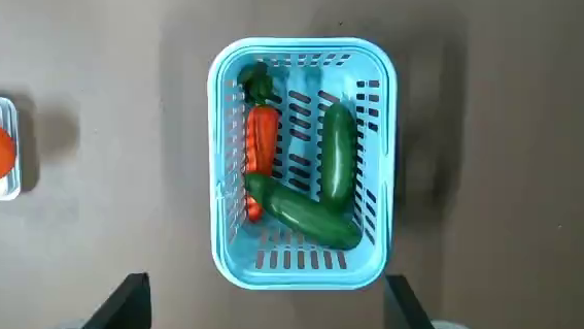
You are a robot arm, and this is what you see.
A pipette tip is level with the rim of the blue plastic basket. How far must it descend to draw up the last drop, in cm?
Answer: 15.2 cm.
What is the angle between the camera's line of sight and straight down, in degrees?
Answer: 11°.
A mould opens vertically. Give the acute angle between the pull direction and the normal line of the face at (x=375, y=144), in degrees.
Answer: 85°.
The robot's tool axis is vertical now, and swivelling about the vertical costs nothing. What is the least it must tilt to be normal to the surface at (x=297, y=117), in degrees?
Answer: 2°.
